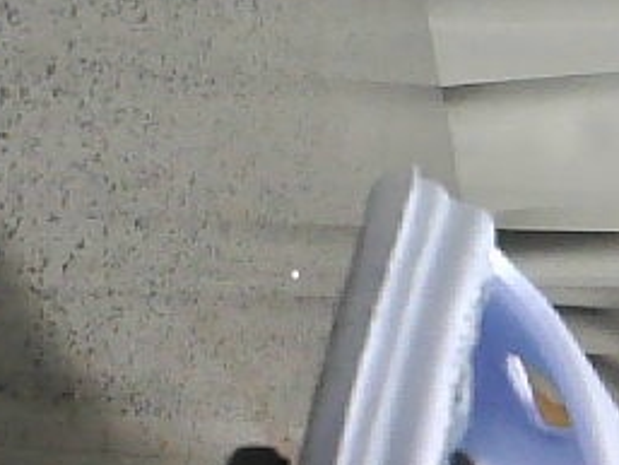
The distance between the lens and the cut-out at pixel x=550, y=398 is sixteen centimetres.
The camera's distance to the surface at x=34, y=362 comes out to twenty-eight centimetres.
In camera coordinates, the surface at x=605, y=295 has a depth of one hundred eight centimetres.
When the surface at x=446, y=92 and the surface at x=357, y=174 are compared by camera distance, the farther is the surface at x=446, y=92.
